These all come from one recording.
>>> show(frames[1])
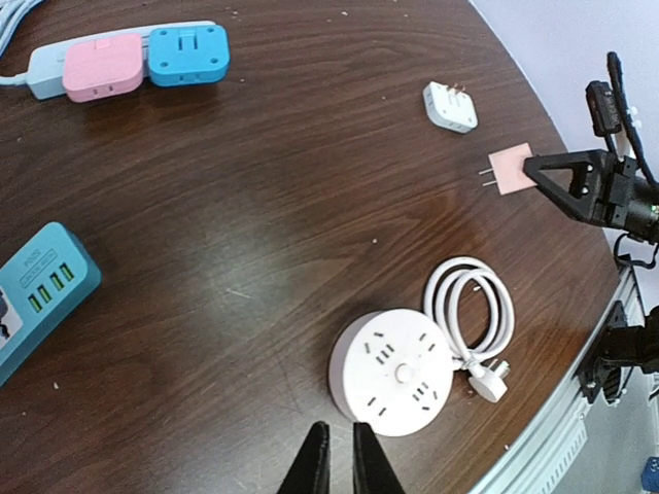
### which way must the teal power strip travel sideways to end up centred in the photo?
Right.

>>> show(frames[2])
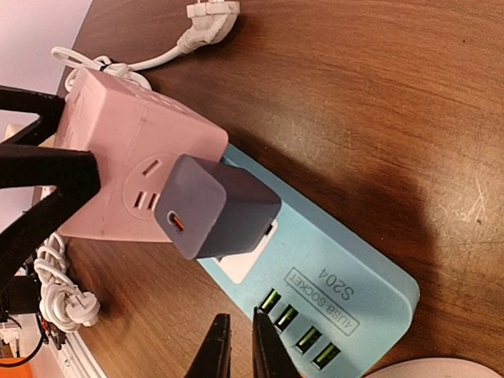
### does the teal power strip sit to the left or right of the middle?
Right.

